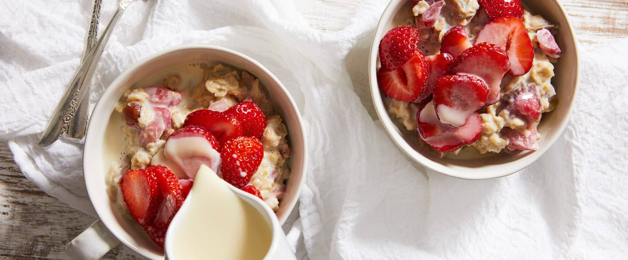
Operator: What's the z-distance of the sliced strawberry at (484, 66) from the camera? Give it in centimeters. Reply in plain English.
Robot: 39.3 cm.
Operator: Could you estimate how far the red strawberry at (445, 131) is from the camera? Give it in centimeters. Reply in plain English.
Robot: Close to 40.3 cm.
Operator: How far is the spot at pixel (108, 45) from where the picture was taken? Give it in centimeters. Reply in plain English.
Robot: That's 44.2 cm.
